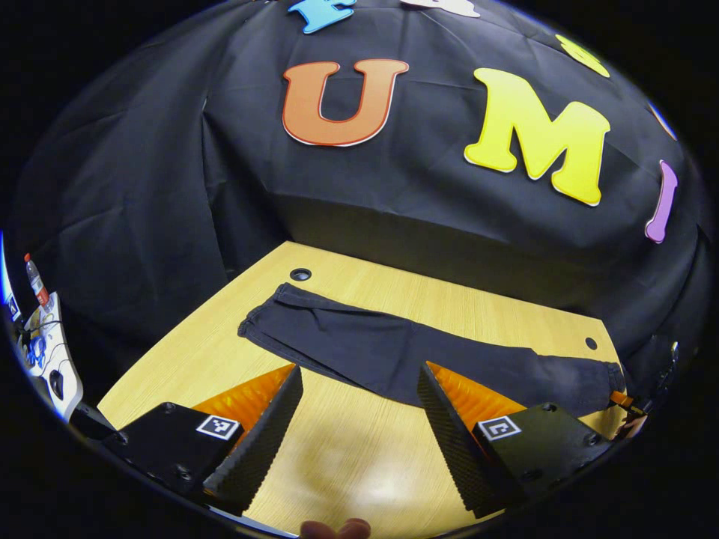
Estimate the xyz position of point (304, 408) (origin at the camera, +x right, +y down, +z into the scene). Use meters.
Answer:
(-0.080, 0.222, 0.279)

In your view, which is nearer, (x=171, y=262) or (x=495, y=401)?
(x=495, y=401)

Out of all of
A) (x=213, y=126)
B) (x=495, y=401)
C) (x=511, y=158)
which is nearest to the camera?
(x=495, y=401)

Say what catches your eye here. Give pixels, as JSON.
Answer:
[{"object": "wooden table", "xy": [353, 457]}, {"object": "bottle", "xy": [38, 284]}]

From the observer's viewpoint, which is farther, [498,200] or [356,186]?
[356,186]

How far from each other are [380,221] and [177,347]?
1.755 feet

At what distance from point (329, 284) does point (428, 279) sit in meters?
0.266

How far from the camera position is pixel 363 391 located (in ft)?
1.040

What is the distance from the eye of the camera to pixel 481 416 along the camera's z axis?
0.076 m

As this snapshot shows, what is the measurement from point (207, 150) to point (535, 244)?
94.8 centimetres

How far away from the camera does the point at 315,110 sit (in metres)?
0.459

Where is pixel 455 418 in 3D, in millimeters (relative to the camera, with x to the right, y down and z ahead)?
(41, 73, 78)

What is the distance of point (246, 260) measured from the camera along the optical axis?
764 mm

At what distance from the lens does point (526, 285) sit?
0.527 metres

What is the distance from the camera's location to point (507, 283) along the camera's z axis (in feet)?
1.792

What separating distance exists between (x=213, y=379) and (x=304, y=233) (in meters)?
0.507

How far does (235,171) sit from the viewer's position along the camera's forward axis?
60.1 centimetres

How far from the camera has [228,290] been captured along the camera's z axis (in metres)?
0.501
